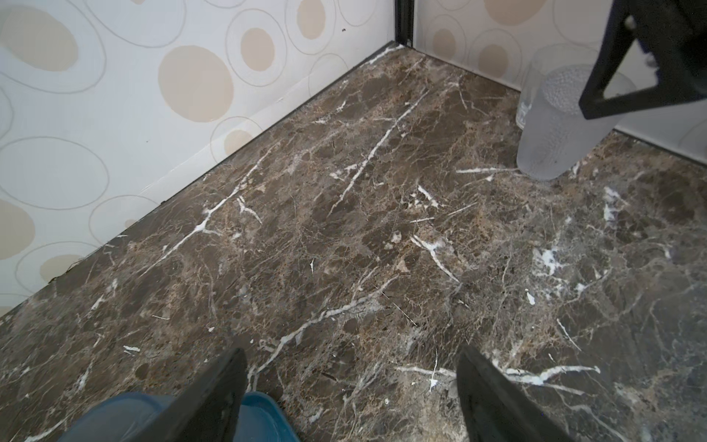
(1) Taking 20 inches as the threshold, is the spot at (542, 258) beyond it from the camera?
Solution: nope
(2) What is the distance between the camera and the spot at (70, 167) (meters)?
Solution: 0.348
